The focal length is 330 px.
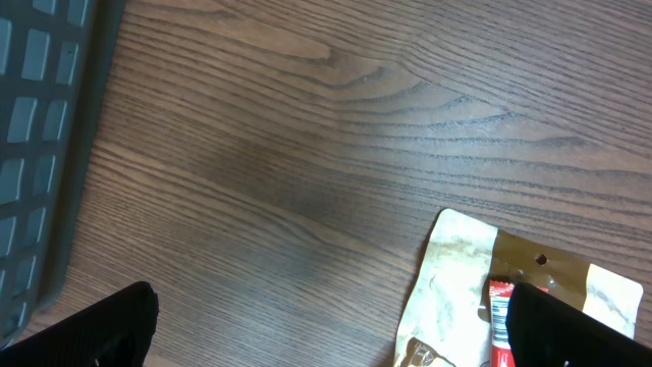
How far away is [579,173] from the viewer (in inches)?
9.08

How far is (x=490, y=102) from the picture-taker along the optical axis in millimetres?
230

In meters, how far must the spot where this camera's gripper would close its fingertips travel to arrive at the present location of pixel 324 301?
0.177

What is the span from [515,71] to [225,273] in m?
0.263

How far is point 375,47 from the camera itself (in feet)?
0.760

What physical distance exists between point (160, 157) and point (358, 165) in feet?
0.507

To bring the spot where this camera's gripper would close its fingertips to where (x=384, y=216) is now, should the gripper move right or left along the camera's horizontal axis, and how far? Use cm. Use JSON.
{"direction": "right", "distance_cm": 4.3}

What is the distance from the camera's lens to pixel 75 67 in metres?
0.212

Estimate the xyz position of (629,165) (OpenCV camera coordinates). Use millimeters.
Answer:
(209, -13, 227)

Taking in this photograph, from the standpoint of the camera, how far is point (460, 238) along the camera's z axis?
0.242 meters

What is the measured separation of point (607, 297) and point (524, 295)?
0.218 m

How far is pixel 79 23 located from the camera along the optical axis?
0.668ft

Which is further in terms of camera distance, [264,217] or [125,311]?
[264,217]

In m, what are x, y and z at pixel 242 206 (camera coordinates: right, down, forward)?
(-0.066, 0.017, 0.257)

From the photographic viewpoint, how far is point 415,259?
0.250m

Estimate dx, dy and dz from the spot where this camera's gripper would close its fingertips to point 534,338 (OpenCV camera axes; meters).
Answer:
(0.049, 0.002, -0.020)

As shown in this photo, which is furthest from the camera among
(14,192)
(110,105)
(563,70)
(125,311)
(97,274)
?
(97,274)

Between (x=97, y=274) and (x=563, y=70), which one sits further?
(x=97, y=274)

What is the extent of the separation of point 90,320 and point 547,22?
0.930 feet

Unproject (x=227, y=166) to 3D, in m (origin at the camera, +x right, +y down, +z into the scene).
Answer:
(-0.077, -0.014, 0.254)

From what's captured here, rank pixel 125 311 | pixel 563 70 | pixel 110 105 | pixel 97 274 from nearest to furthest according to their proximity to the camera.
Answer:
1. pixel 125 311
2. pixel 563 70
3. pixel 110 105
4. pixel 97 274

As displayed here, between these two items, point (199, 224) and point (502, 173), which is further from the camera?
point (199, 224)

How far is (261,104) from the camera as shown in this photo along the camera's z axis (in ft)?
0.803

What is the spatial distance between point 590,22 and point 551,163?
95mm

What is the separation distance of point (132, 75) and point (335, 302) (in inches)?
9.26

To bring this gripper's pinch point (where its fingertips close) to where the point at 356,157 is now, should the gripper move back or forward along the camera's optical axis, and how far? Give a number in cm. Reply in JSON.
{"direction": "forward", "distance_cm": 14.8}

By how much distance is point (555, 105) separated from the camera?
0.741 ft
